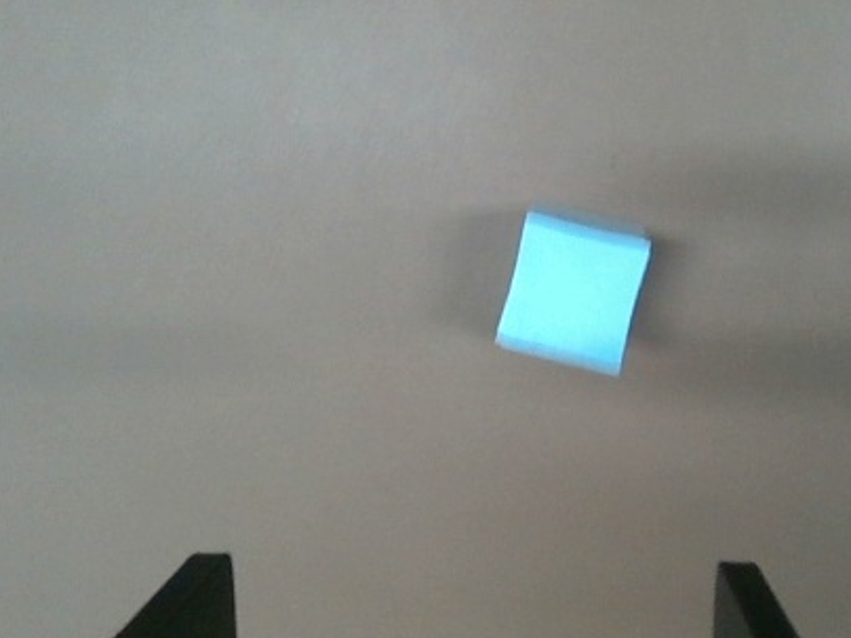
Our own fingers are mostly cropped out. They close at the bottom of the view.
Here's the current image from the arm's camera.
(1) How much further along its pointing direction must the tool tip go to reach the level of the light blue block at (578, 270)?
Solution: 20.9 centimeters
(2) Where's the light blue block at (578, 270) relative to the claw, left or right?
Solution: Right
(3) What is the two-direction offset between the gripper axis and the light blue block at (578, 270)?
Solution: Right: 3.3 centimeters, then up: 5.7 centimeters
